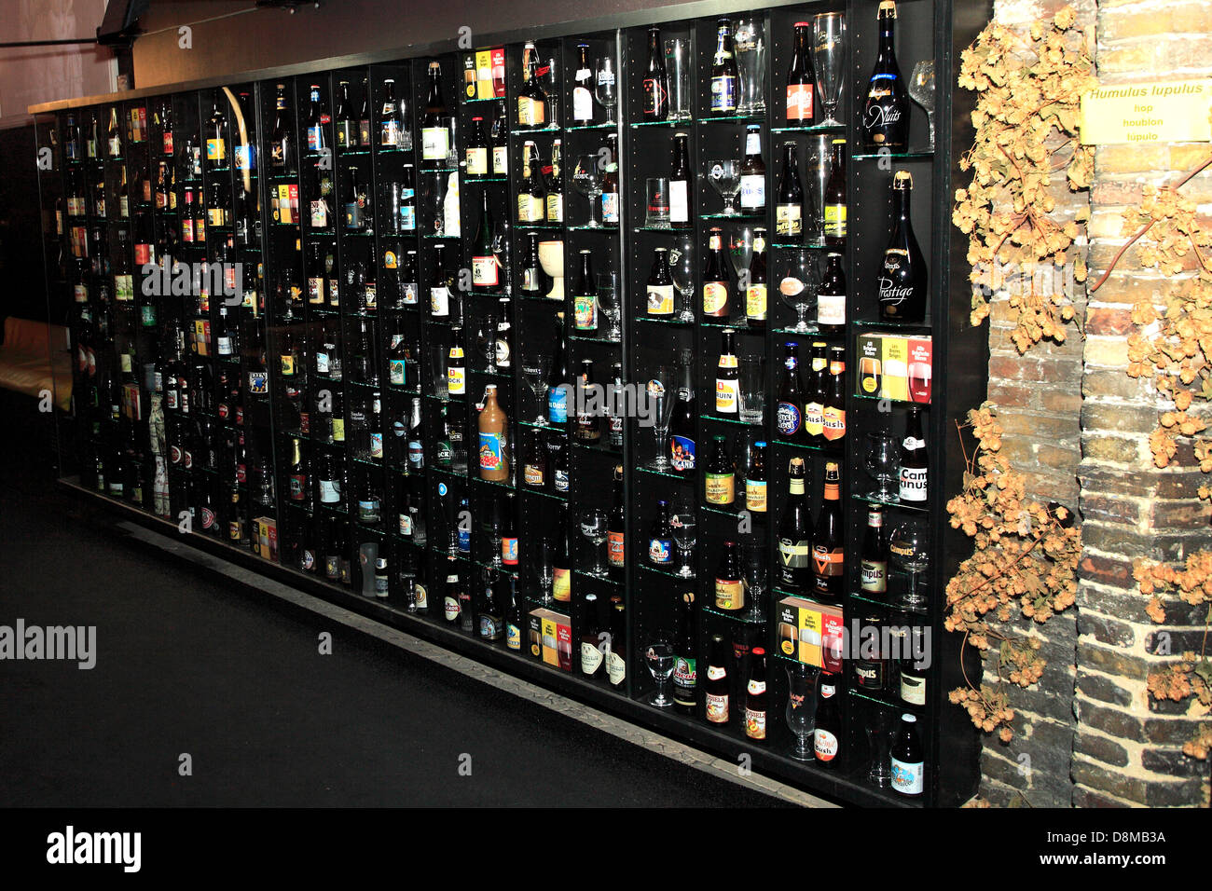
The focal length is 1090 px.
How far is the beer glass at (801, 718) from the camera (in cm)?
342.6
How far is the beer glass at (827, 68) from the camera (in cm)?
311.9
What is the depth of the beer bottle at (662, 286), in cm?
360.5
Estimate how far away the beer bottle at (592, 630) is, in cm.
396.9
